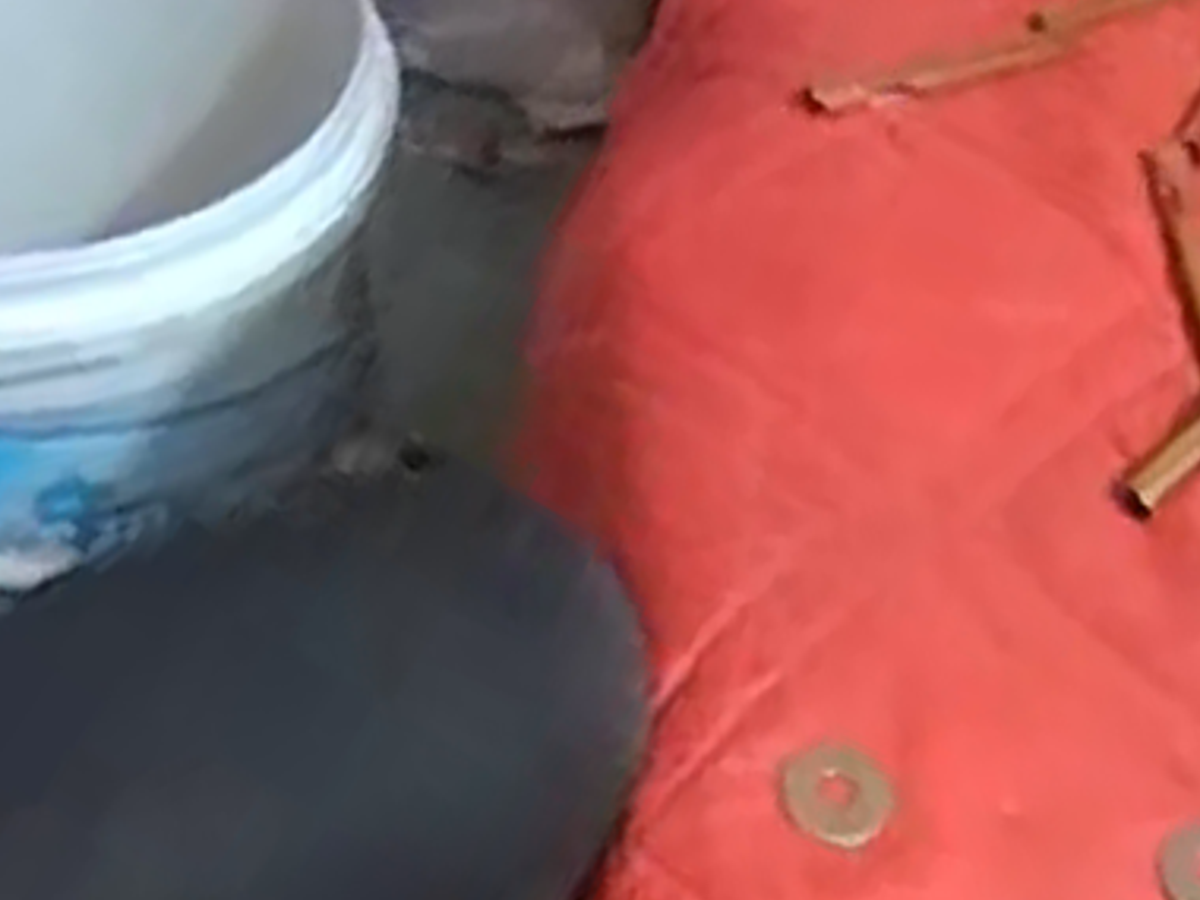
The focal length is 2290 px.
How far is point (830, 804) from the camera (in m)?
0.439
